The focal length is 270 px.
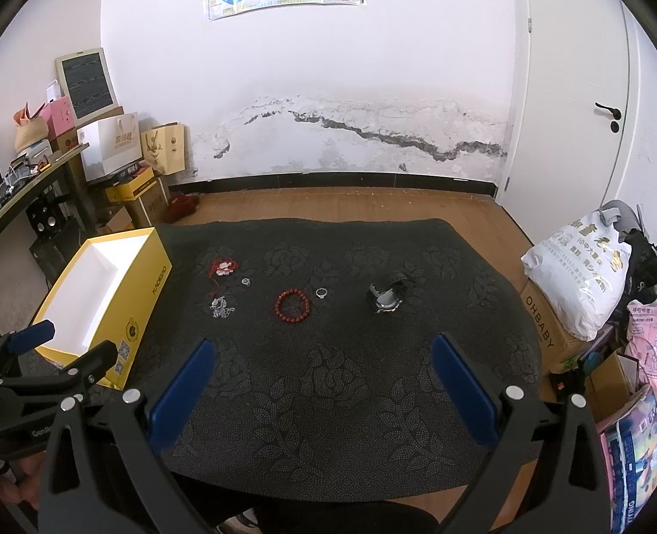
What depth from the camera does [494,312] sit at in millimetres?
413

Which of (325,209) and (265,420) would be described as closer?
(265,420)

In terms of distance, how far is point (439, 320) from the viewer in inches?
16.16

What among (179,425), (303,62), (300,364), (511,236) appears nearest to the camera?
(179,425)

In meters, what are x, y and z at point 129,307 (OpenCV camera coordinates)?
(-0.337, 0.070, 0.349)

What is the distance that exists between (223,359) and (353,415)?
20.9 cm

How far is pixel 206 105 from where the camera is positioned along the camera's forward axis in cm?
133.4

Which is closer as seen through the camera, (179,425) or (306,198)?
(179,425)

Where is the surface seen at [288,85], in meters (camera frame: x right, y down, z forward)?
(-0.239, -1.086, 1.300)

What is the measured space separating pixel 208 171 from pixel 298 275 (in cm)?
158.3

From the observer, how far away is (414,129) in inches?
57.91

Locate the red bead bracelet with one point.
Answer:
(293,306)

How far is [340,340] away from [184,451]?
28.8 centimetres

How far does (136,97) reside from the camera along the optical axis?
1.194 metres

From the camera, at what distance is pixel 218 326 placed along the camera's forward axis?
409 mm

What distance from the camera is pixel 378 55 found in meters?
1.157

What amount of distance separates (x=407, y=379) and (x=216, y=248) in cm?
47.6

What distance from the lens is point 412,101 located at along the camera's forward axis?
1344 mm
